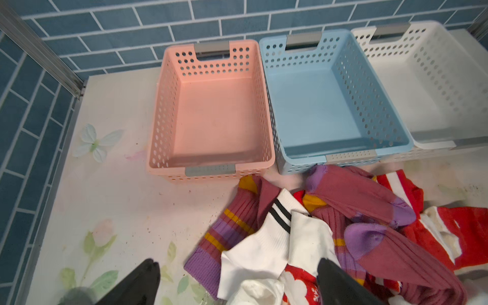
Locate the white sock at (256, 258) relative to the gripper fingertips. Express the answer as x, y, z in inches on the camera axes x forward, y right, z down.
(6.9, 1.1, 3.6)
